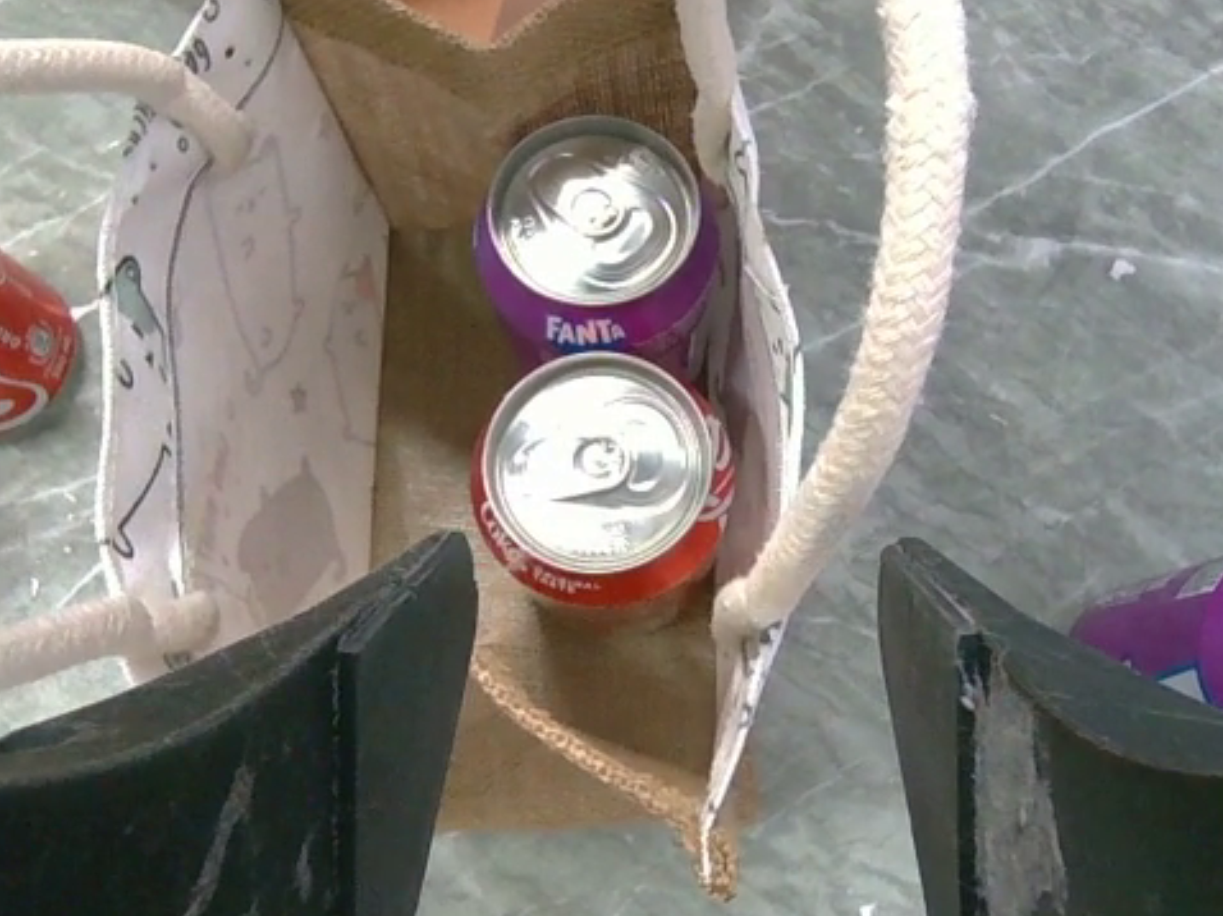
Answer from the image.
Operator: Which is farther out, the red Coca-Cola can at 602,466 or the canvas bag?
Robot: canvas bag
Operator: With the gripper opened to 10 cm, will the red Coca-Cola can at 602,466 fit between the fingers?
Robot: Yes.
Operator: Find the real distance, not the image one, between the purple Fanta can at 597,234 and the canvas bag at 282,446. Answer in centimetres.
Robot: 11.5
